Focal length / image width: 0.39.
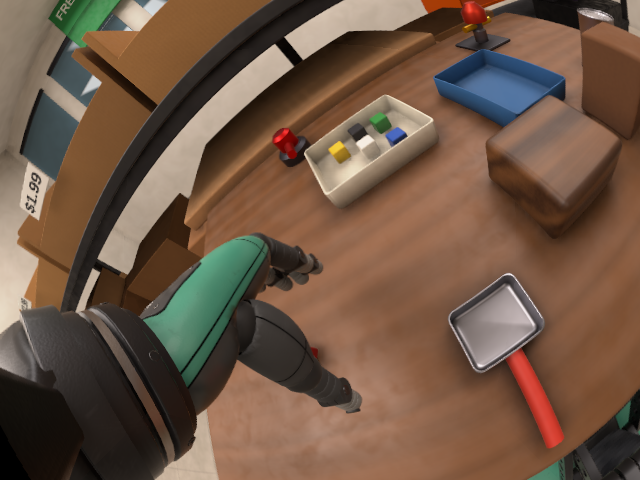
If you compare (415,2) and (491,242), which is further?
(415,2)

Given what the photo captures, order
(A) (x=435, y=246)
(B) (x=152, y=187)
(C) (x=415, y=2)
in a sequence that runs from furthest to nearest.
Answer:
(B) (x=152, y=187)
(C) (x=415, y=2)
(A) (x=435, y=246)

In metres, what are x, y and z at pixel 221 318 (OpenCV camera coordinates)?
(-0.034, 0.027, 0.080)

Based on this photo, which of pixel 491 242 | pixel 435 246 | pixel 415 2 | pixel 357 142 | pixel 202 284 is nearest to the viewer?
pixel 202 284

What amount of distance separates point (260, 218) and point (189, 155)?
141.90 inches

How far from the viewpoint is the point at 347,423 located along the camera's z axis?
0.20 meters

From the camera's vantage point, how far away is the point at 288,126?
1.798ft

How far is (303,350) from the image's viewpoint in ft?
0.34

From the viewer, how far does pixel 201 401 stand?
6.2 cm

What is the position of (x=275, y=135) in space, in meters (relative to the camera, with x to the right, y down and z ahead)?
(-0.088, -0.206, 0.458)

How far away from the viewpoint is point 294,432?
21.9 centimetres

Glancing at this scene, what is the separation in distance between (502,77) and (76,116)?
4.59 metres

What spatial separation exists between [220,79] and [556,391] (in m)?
0.73

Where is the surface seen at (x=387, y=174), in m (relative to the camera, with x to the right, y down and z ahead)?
(0.091, -0.088, 0.321)

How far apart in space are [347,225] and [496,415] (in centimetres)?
27.6

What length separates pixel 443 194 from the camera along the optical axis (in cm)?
26.4

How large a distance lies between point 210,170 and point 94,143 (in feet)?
1.42

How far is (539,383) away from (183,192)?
14.438ft

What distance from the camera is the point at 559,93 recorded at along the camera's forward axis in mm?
186

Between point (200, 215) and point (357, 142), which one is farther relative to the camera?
point (200, 215)

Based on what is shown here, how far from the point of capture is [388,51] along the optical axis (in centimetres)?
48.4

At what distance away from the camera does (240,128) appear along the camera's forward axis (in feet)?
2.61

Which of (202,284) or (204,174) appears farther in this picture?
(204,174)
